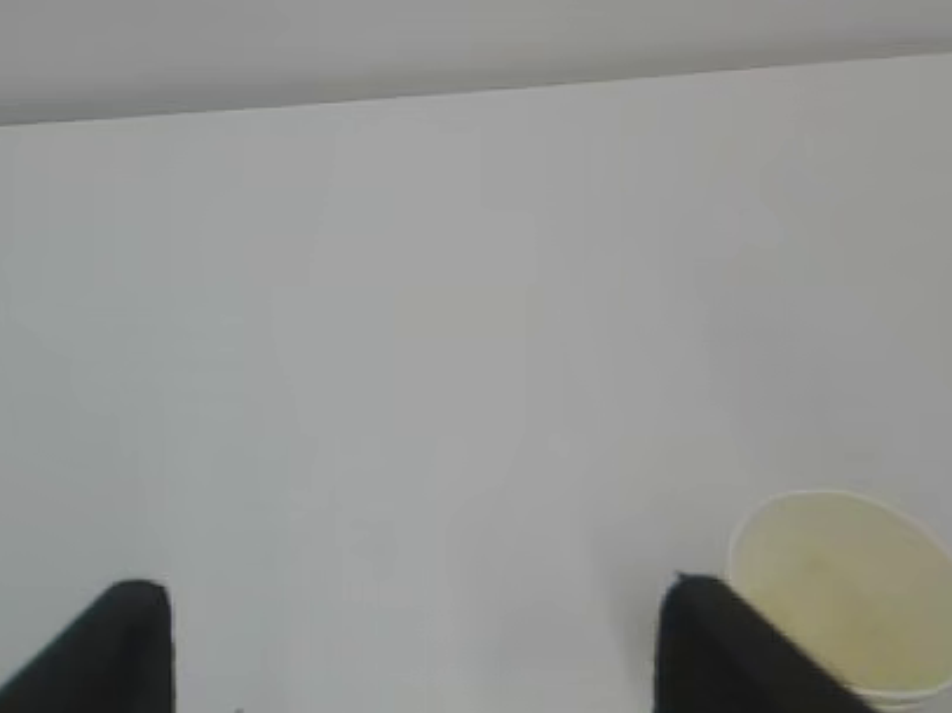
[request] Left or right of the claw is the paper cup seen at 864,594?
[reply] The paper cup seen at 864,594 is positioned to the gripper's right.
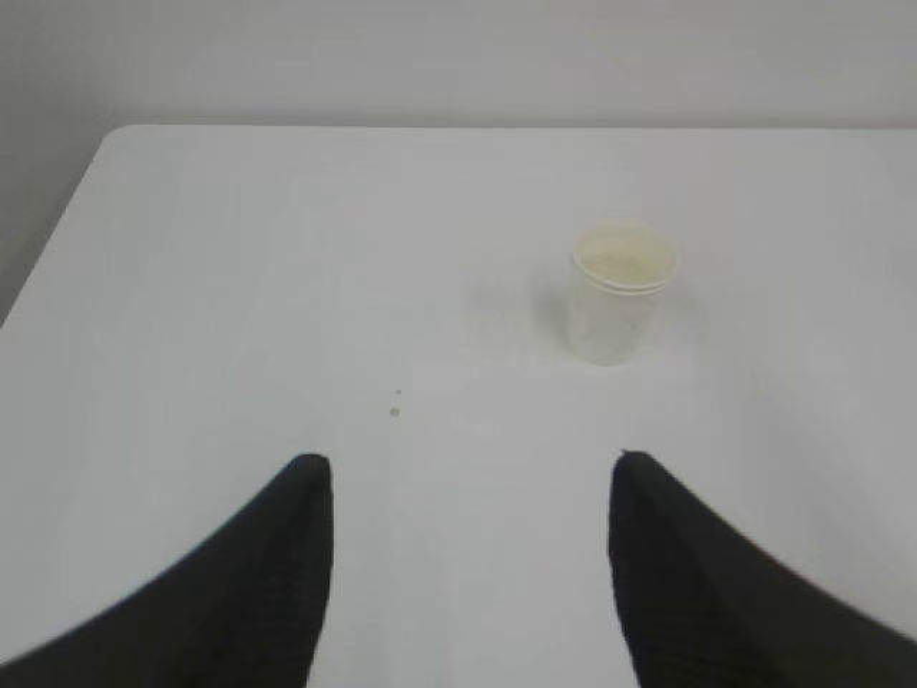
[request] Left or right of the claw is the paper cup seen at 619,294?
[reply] The paper cup seen at 619,294 is positioned to the gripper's right.
